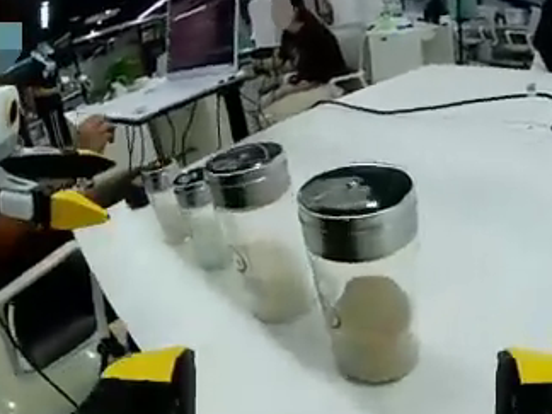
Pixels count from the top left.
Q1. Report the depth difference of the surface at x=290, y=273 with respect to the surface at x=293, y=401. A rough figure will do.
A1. 5 centimetres

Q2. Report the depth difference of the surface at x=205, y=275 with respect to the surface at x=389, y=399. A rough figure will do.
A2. 16 centimetres

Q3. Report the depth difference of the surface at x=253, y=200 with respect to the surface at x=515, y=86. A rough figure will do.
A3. -50 centimetres

